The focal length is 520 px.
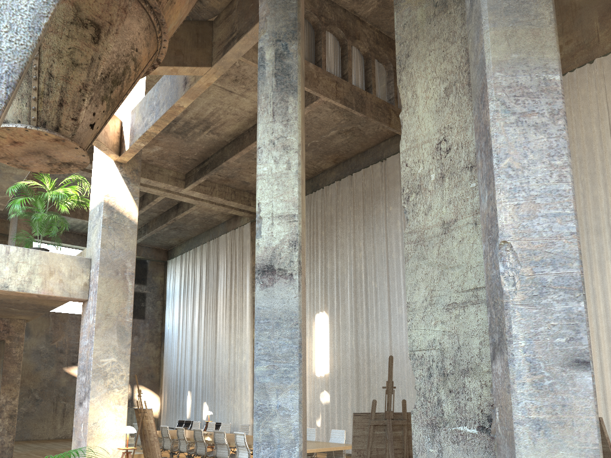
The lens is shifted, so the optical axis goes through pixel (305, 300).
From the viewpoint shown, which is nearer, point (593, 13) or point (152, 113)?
point (152, 113)

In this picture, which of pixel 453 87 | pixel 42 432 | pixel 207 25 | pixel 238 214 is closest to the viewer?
pixel 453 87

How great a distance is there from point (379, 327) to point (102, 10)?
11.9 metres

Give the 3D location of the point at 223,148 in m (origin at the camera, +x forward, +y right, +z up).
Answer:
(16.21, -2.54, 4.67)

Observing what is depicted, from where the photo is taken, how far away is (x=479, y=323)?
123 inches

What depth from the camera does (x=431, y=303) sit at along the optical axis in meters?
3.40

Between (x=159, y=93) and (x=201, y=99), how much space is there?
20.8ft

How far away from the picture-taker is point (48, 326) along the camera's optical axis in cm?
2348

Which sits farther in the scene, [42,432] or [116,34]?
[42,432]

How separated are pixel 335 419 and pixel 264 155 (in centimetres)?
1311

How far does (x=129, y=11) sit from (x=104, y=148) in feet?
15.4

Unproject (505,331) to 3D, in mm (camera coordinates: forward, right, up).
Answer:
(2167, 825, -130)

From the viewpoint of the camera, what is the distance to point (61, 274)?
8.51 meters

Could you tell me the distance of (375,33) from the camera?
46.5 feet

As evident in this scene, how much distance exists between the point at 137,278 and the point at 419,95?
24.6 metres

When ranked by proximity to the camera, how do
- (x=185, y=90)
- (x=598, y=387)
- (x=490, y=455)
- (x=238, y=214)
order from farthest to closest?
(x=238, y=214)
(x=598, y=387)
(x=185, y=90)
(x=490, y=455)

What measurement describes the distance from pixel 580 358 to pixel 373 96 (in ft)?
42.4

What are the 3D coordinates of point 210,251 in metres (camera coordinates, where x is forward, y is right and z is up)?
(23.40, -4.25, 2.14)

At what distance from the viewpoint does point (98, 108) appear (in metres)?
4.29

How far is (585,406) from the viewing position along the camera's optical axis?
2.05 m

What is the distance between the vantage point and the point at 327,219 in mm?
17284

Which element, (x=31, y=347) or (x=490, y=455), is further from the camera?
(x=31, y=347)

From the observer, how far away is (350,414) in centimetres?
1546
